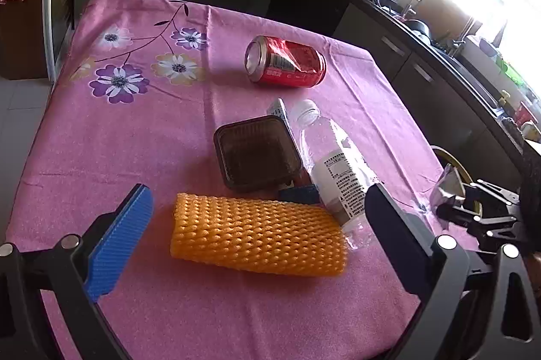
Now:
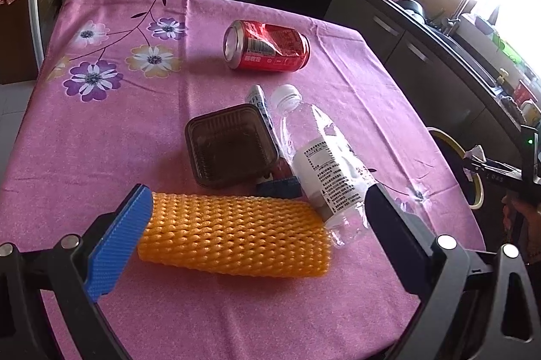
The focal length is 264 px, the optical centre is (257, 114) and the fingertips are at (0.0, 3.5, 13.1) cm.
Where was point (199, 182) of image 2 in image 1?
[228, 186]
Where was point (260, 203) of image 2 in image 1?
[284, 207]
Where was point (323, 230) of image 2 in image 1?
[340, 233]
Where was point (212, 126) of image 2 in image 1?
[239, 135]
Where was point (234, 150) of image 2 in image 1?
[258, 158]
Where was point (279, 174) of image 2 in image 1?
[300, 181]
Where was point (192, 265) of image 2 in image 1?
[222, 262]
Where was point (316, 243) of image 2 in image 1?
[334, 245]
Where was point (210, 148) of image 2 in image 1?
[235, 155]
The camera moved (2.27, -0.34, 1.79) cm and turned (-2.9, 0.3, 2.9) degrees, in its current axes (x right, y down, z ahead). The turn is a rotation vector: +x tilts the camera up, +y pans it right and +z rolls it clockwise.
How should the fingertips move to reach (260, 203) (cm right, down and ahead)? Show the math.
Match in image 1: (284, 207)
Lens distortion: too large to triangulate
Estimated depth ≈ 19.3 cm
Right of the camera ≈ 0.2 cm
Down from the camera ≈ 6.7 cm
From the fingertips = (right, down, depth) - fingertips = (0.2, 6.7, 19.3) - (0.0, 3.5, 13.1) = (0.2, 3.2, 6.2) cm
Is that point where the fingertips would close? no
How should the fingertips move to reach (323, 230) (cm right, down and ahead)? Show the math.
Match in image 1: (340, 233)
Lens distortion: too large to triangulate
Estimated depth ≈ 18.6 cm
Right of the camera ≈ 5.1 cm
Down from the camera ≈ 9.0 cm
From the fingertips = (right, down, depth) - fingertips = (5.1, 9.0, 18.6) - (0.0, 3.5, 13.1) = (5.1, 5.5, 5.5) cm
Is that point where the fingertips would close? no
